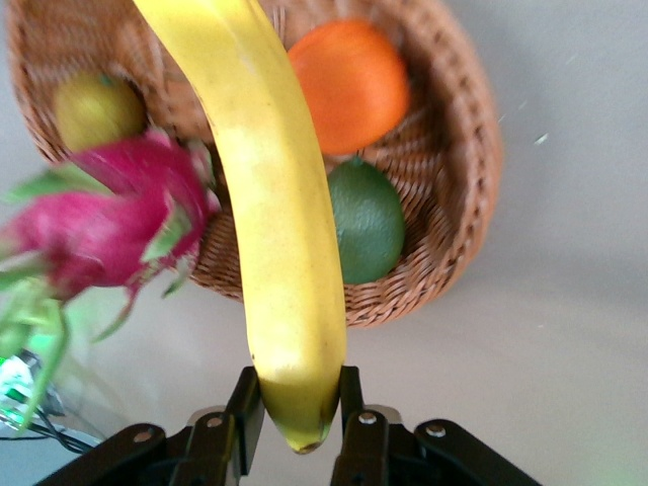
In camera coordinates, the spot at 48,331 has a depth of 219 mm.
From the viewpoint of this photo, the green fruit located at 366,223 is 235 mm away.
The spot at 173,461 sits 105 mm from the camera.
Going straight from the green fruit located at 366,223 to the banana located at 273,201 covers 120 mm.
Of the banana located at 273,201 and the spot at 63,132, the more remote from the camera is the spot at 63,132.
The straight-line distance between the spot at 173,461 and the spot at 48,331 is 162 mm.
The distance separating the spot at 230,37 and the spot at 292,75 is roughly 21 mm.
